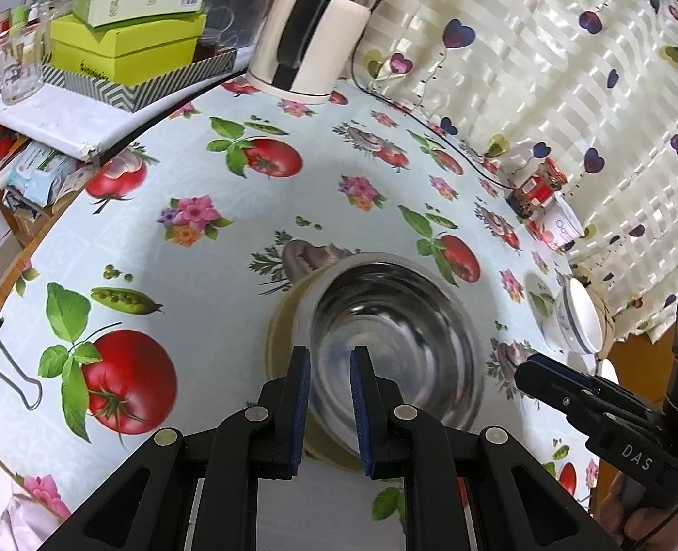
Q1. So how much further back is the point at (186, 57) than the point at (234, 267), then? Measure in inches. Roughly is fine.
A1. I'd say 4 inches.

Q2. How much distance separates the camera from the point at (564, 228)? Measure in inches. Roughly is fine.
A2. That's 19 inches.

Q3. Order the point at (236, 239) and the point at (304, 457) by distance to the camera: which is closest?
A3. The point at (304, 457) is nearer.

Q4. Depth estimate for the point at (284, 346), please. Measure in inches. Roughly is fine.
A4. The point at (284, 346) sits about 6 inches away.

Q5. I want to know how far the point at (234, 373) is from the camera. Measure in inches. Roughly is fine.
A5. It's 7 inches away.

Q6. Report the point-to-point distance between the point at (284, 346) and the point at (186, 57). Measure in inches. Roughly is fine.
A6. About 17 inches, straight-line.

Q7. need distance the point at (564, 228) to the point at (234, 267)
Measure in inches. Roughly is fine.
A7. roughly 25 inches

Q8. For the log: distance between the point at (234, 373) and the point at (236, 239)? Measure in inches. Roughly is fine.
A8. Roughly 4 inches in a straight line.

